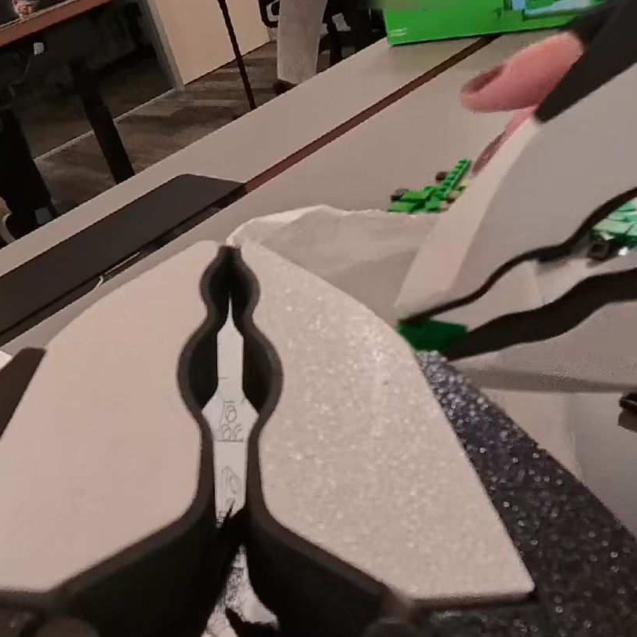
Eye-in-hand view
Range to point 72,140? 3.863 metres.
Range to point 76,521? 0.068 metres.
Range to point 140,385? 0.087 metres.
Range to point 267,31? 4.631 metres.
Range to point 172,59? 4.066 metres.
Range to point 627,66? 0.132 metres.
